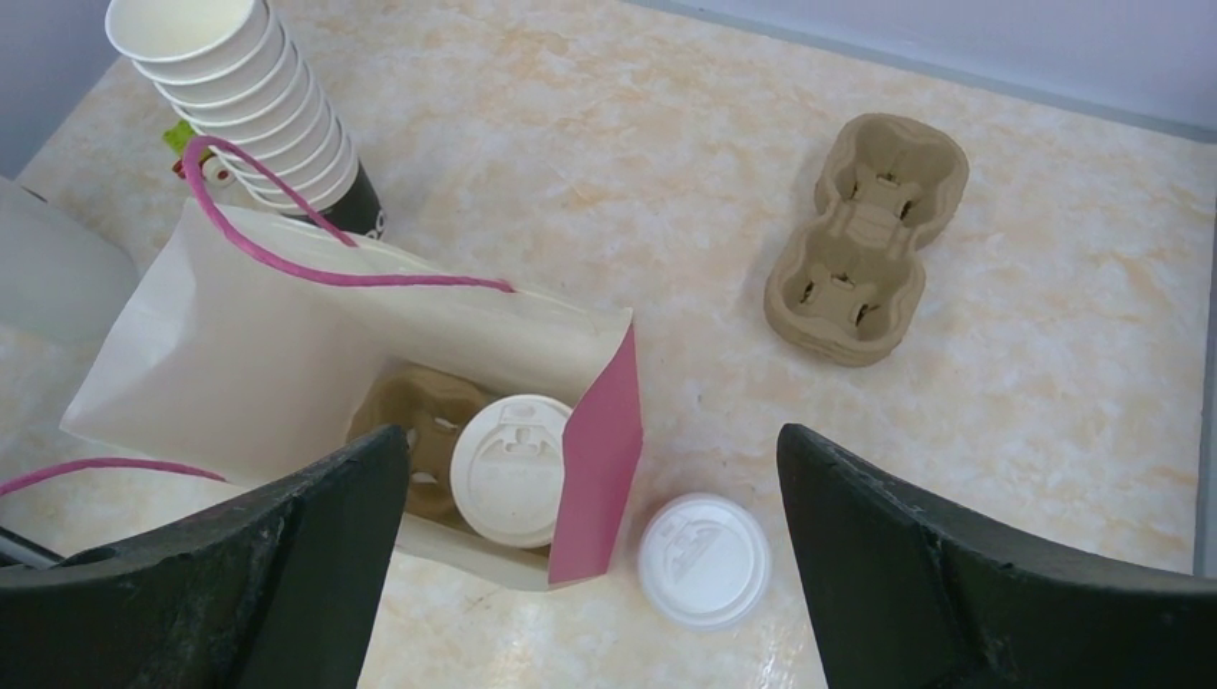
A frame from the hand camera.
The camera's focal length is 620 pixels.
<question>What does the lid at x=703, y=559 measure across? Tell me briefly.</question>
<answer>Best guess: 3.5 inches.</answer>
<question>Compute the depth of the lid at x=703, y=559 in camera coordinates. Tell me briefly.</question>
<answer>17.3 inches from the camera.</answer>
<question>I want to know how far the lid at x=703, y=559 is from the paper bag at x=247, y=355. Tell me briefly.</question>
<answer>~12.5 inches</answer>
